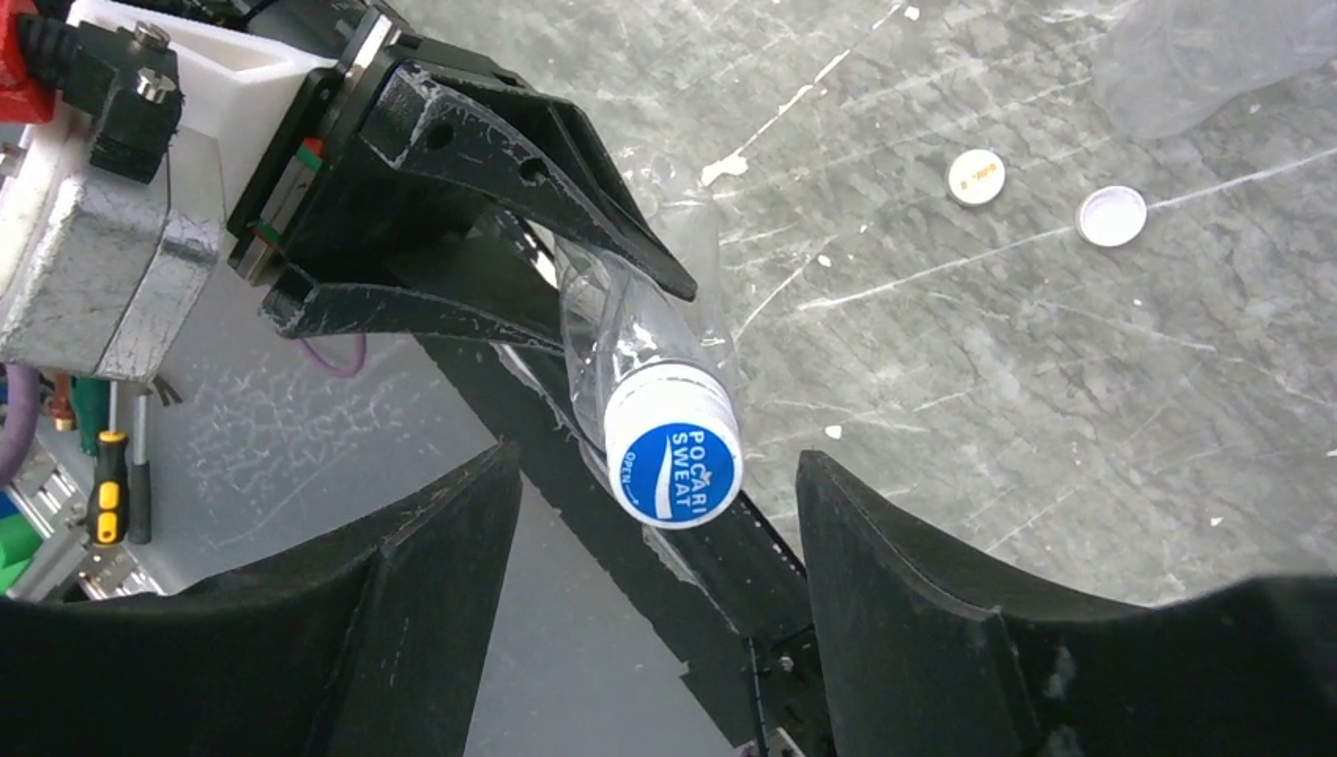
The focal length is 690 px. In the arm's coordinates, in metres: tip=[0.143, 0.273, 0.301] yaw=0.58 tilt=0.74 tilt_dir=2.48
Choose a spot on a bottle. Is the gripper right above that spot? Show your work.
Bottle: at (651, 363)
Spot straight below the gripper: (654, 461)
Gap right in the image ≈ -0.005 m
Gap up in the image ≈ 0.019 m
Image right, in the arm's axes = (cos(yaw), sin(yaw)) = (cos(0.58), sin(0.58)) = (0.836, 0.548)
Image up, in the arm's axes = (-sin(yaw), cos(yaw)) = (-0.548, 0.836)
Move = gap right × image right + gap up × image up = -0.005 × (0.836, 0.548) + 0.019 × (-0.548, 0.836) = (-0.015, 0.013) m
Target = tip + move = (0.143, 0.273) + (-0.015, 0.013) = (0.128, 0.286) m
Length of the move = √((-0.015)² + 0.013²) = 0.01985 m
Lined up (within 0.02 m)? 0.01985 < 0.02, so yes
